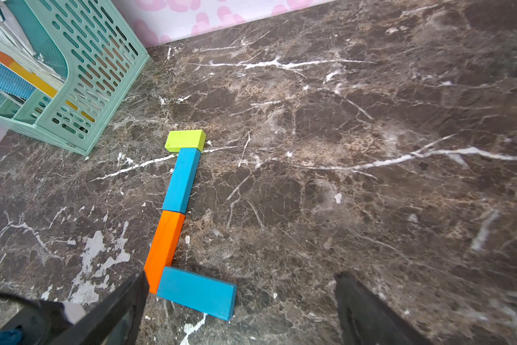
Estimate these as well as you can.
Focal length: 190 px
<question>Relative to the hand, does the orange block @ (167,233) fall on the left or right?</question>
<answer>left</answer>
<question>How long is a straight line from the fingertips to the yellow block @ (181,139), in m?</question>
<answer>It measures 0.247m.</answer>
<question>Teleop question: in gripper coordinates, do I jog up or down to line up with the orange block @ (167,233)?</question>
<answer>In the end effector's frame, the vertical direction toward the orange block @ (167,233) is down.</answer>
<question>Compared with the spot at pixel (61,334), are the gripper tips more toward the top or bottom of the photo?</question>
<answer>The gripper tips are nearer the top of the photo than the spot at pixel (61,334).</answer>
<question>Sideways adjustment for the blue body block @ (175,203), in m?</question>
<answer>From here, 0.088m to the left.</answer>
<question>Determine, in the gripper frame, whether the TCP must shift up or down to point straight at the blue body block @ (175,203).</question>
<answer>For pointing at the blue body block @ (175,203), the required vertical shift in the tool frame is down.</answer>
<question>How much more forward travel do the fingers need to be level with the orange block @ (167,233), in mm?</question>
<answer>About 126mm along the axis.</answer>
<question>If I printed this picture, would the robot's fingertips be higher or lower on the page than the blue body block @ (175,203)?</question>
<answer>The robot's fingertips are lower in the picture.</answer>
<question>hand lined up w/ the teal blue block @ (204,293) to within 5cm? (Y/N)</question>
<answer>N</answer>
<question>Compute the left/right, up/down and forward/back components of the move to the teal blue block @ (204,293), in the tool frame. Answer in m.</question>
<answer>Move the gripper 0.039m to the left, 0.112m down and 0.068m forward.</answer>
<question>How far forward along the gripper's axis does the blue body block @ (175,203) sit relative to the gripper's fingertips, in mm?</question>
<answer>Around 153mm to go.</answer>
